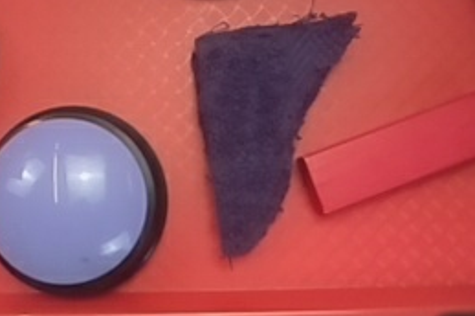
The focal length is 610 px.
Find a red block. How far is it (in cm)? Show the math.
Pixel: (402, 155)
Endpoints: (391, 124), (413, 182)
Apparent size = √((413 − 391)² + (182 − 124)²) = 62 px
True size ≈ 2.9 cm
Distance = focal length × true size / apparent size = 610 × 2.9 / 62 = 28.5 cm
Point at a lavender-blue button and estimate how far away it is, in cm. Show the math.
Pixel: (68, 193)
Endpoints: (72, 109), (72, 293)
Apparent size = 293 − 109 = 184 px
True size ≈ 8.2 cm
Distance = focal length × true size / apparent size = 610 × 8.2 / 184 = 27.2 cm
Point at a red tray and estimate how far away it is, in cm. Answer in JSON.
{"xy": [180, 296], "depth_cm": 28.7}
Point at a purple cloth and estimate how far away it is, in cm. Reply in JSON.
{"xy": [261, 120], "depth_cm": 27.6}
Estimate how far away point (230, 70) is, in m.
0.279
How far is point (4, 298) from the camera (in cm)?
28.6
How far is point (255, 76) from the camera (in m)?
0.278
